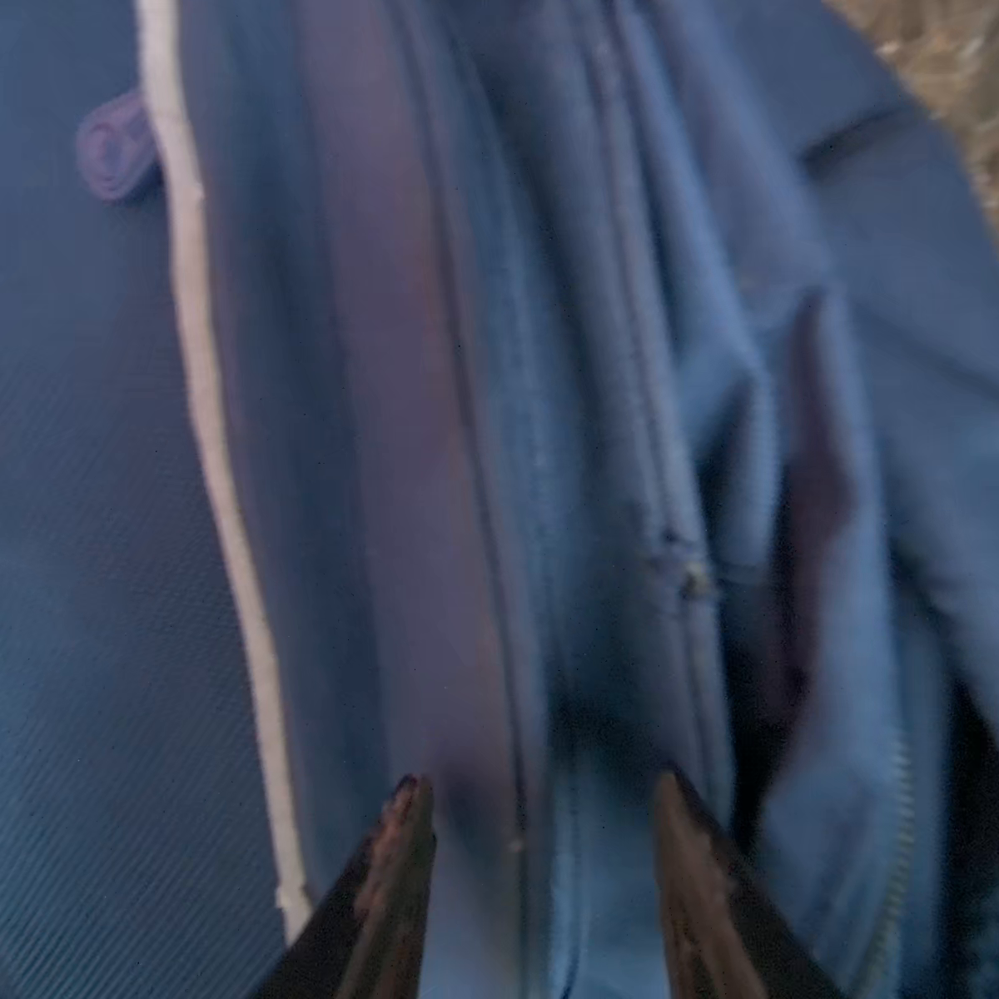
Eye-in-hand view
Query: What left-right shift would put the TCP in line with the backpack at pixel (x=15, y=434), in mm? A rough figure will do. Count right as positive.
Result: -122
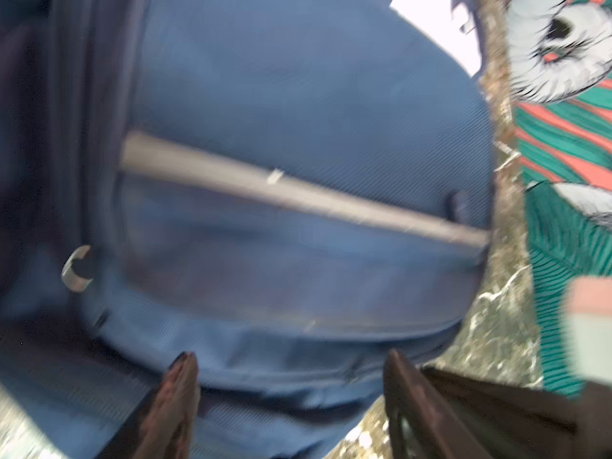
Query: What left-right shift would put the TCP in line with the silver strip, in mm? A rough figure will do. Use signs: + is right.
Result: -2
